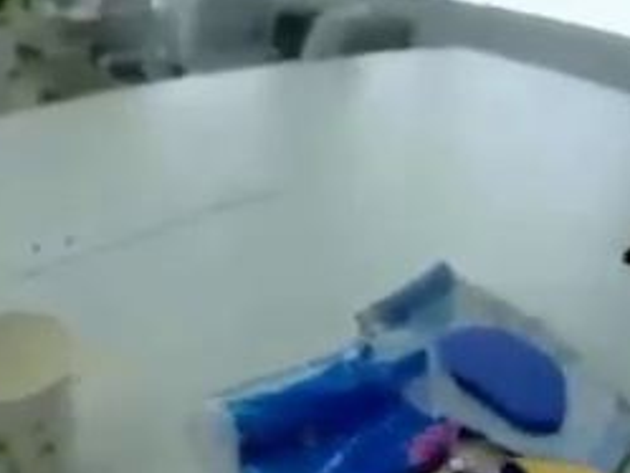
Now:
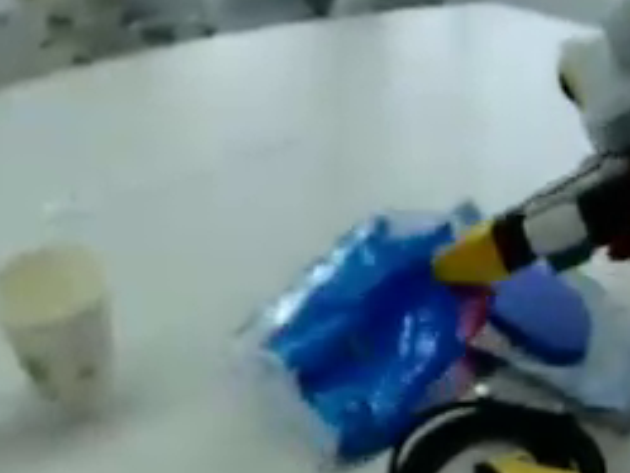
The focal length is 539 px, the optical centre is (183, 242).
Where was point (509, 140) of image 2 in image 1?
[482, 193]
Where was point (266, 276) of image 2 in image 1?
[235, 343]
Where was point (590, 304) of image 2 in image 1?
[565, 369]
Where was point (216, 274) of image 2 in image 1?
[182, 337]
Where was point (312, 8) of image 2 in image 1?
[282, 49]
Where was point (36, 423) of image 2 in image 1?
out of view
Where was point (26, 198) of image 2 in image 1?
out of view
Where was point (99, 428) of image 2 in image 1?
out of view
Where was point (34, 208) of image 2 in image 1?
out of view
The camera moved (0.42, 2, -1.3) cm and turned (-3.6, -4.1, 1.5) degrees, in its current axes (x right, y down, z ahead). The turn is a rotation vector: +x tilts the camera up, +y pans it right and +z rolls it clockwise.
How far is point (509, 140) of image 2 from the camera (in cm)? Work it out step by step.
Match in image 1: (482, 193)
Lens distortion: too large to triangulate
Estimated depth ≈ 57.0 cm
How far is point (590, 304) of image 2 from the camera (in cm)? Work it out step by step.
Match in image 1: (565, 369)
Lens distortion: too large to triangulate
Estimated depth ≈ 29.7 cm
